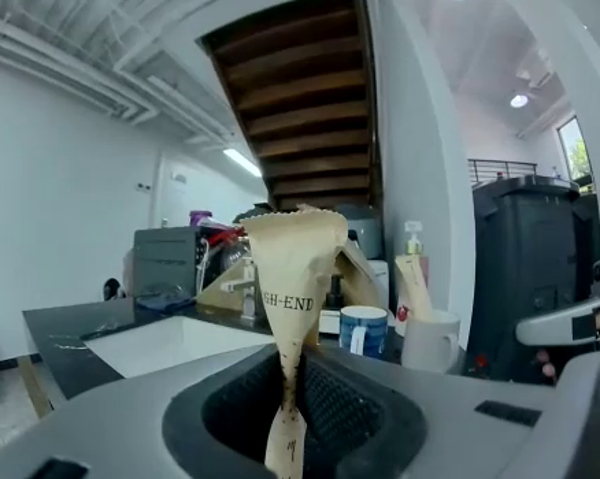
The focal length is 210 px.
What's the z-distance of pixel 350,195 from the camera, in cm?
253.4 centimeters

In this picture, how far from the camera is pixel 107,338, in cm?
31.6 centimeters

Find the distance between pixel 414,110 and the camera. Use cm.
89.7 centimeters

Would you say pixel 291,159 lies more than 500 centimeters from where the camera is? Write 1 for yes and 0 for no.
0

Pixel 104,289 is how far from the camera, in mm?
1525 millimeters

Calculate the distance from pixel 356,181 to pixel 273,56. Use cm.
153.7 centimeters

